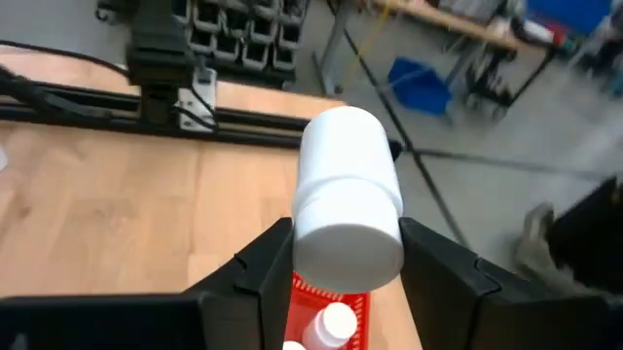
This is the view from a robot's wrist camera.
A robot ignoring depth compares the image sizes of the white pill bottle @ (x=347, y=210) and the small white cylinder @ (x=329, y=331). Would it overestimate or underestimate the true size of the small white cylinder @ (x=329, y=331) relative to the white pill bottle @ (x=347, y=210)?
Underestimate.
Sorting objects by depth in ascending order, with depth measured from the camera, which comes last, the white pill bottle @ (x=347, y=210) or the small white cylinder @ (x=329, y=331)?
The small white cylinder.
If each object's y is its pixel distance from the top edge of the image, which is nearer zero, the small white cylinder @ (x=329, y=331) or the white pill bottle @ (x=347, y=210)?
The white pill bottle.
